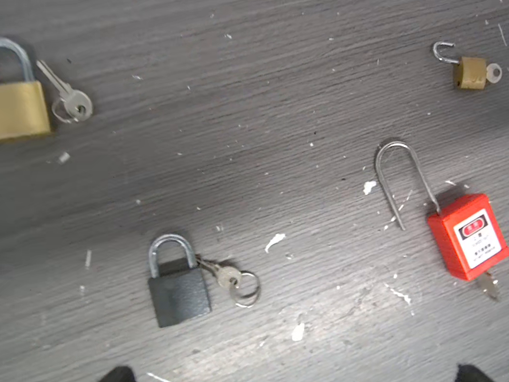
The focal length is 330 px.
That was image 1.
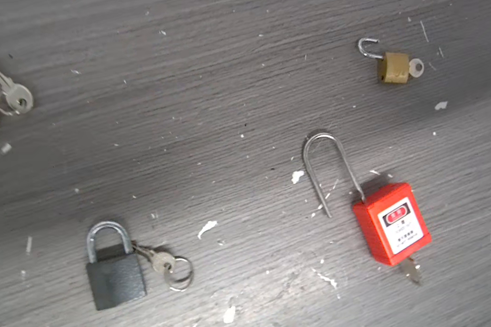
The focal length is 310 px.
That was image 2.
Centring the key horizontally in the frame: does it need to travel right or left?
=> right
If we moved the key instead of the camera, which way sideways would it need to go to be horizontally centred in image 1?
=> right
